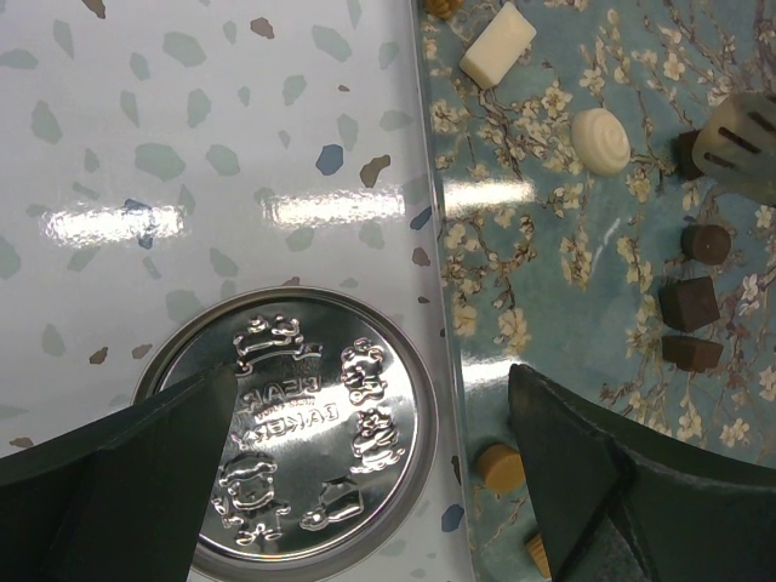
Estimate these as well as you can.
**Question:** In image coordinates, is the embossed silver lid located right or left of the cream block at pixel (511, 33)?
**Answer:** Left

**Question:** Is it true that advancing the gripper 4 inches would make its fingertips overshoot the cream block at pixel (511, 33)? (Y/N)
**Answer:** N

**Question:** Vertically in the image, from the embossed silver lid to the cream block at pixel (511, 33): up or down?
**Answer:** Up

